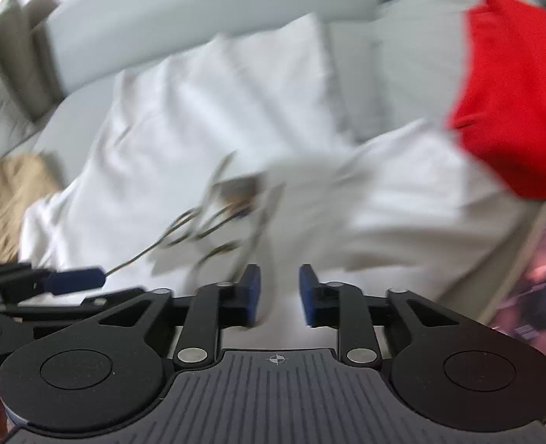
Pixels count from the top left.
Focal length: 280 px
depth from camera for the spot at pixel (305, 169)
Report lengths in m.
0.278 m
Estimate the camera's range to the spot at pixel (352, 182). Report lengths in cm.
25.6 cm
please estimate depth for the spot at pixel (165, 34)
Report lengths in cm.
50.3 cm
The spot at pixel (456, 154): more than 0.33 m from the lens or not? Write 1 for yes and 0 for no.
0
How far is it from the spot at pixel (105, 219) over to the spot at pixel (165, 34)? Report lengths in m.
0.444 m
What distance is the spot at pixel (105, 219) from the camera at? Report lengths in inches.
12.5 in
